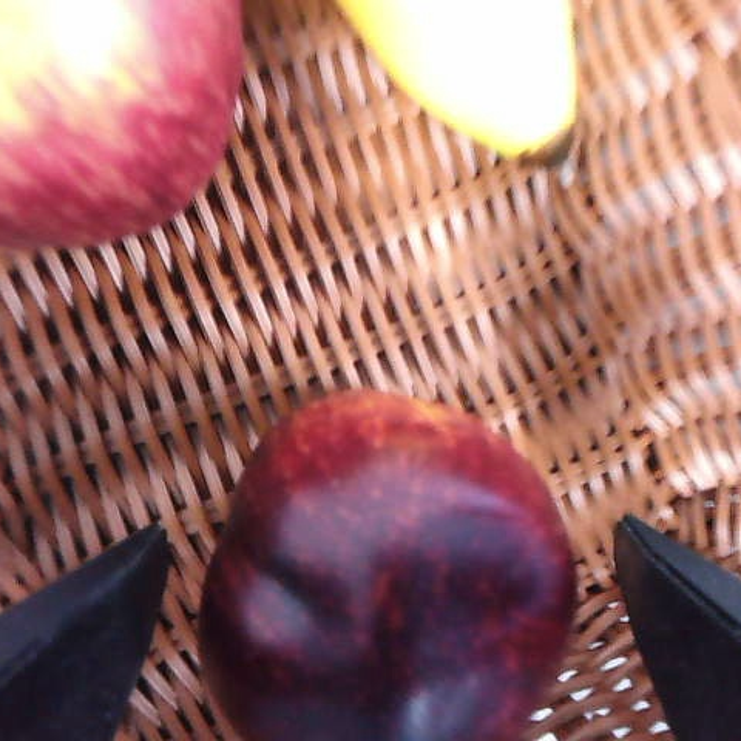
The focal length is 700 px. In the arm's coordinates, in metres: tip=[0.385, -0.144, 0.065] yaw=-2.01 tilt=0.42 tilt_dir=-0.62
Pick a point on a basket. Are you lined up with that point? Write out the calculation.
Basket: at (429, 278)
Where the gripper would land: (400, 539)
Offset right in the image ~ 0.009 m
Offset up in the image ~ 0.052 m
Image right, in the arm's axes = (cos(yaw), sin(yaw)) = (cos(-2.01), sin(-2.01)) = (-0.425, -0.905)
Image up, in the arm's axes = (-sin(yaw), cos(yaw)) = (0.905, -0.425)
Move = offset right * image right + offset up * image up = 0.009 * (-0.425, -0.905) + 0.052 * (0.905, -0.425) = (0.043, -0.030) m
Target = tip + move = (0.385, -0.144) + (0.043, -0.030) = (0.428, -0.174) m
Distance to move = sqrt(0.043**2 + (-0.030)**2) = 0.052 m
Lined up (within 0.02 m)? 0.052 >= 0.02, so no
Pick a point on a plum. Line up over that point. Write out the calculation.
Plum: at (391, 573)
Where the gripper would land: (400, 539)
Offset right in the image ~ -0.004 m
Offset up in the image ~ 0.001 m
Image right, in the arm's axes = (cos(yaw), sin(yaw)) = (cos(-2.01), sin(-2.01)) = (-0.425, -0.905)
Image up, in the arm's axes = (-sin(yaw), cos(yaw)) = (0.905, -0.425)
Move = offset right * image right + offset up * image up = -0.004 * (-0.425, -0.905) + 0.001 * (0.905, -0.425) = (0.003, 0.003) m
Target = tip + move = (0.385, -0.144) + (0.003, 0.003) = (0.388, -0.141) m
Distance to move = sqrt(0.003**2 + 0.003**2) = 0.004 m
Lined up before moving (within 0.02 m)? 0.004 < 0.02, so yes
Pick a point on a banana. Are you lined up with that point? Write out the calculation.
Banana: at (483, 64)
Where the gripper would land: (400, 539)
Offset right in the image ~ 0.014 m
Offset up in the image ~ 0.083 m
Image right, in the arm's axes = (cos(yaw), sin(yaw)) = (cos(-2.01), sin(-2.01)) = (-0.425, -0.905)
Image up, in the arm's axes = (-sin(yaw), cos(yaw)) = (0.905, -0.425)
Move = offset right * image right + offset up * image up = 0.014 * (-0.425, -0.905) + 0.083 * (0.905, -0.425) = (0.069, -0.048) m
Target = tip + move = (0.385, -0.144) + (0.069, -0.048) = (0.454, -0.192) m
Distance to move = sqrt(0.069**2 + (-0.048)**2) = 0.084 m
Lined up (within 0.02 m)? 0.084 >= 0.02, so no
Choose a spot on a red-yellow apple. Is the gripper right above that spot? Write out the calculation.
Red-yellow apple: at (45, 108)
Where the gripper would land: (400, 539)
Offset right in the image ~ -0.047 m
Offset up in the image ~ 0.060 m
Image right, in the arm's axes = (cos(yaw), sin(yaw)) = (cos(-2.01), sin(-2.01)) = (-0.425, -0.905)
Image up, in the arm's axes = (-sin(yaw), cos(yaw)) = (0.905, -0.425)
Move = offset right * image right + offset up * image up = -0.047 * (-0.425, -0.905) + 0.060 * (0.905, -0.425) = (0.074, 0.017) m
Target = tip + move = (0.385, -0.144) + (0.074, 0.017) = (0.459, -0.127) m
Distance to move = sqrt(0.074**2 + 0.017**2) = 0.076 m
Lined up (within 0.02 m)? 0.076 >= 0.02, so no
